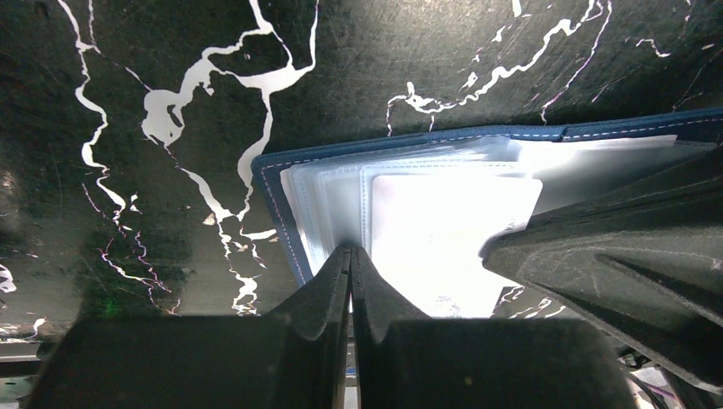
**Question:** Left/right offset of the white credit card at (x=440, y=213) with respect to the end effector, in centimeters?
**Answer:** 3.3 cm to the right

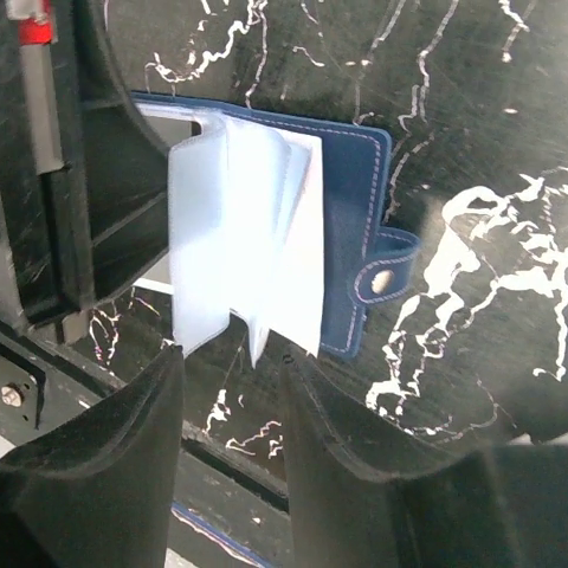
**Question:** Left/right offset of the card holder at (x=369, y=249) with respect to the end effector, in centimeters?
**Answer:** 5.9 cm to the right

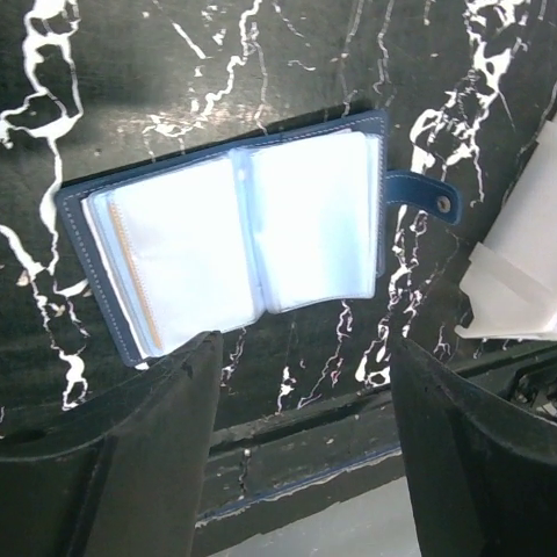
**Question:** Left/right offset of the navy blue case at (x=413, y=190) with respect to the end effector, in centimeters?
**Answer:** 6.0 cm to the right

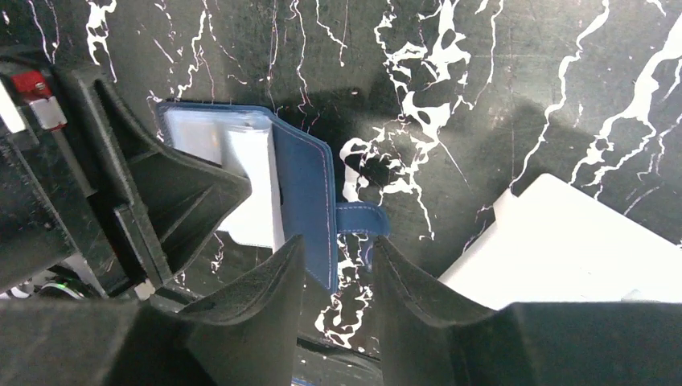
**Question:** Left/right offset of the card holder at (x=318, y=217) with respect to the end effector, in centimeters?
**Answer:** 1.1 cm to the left

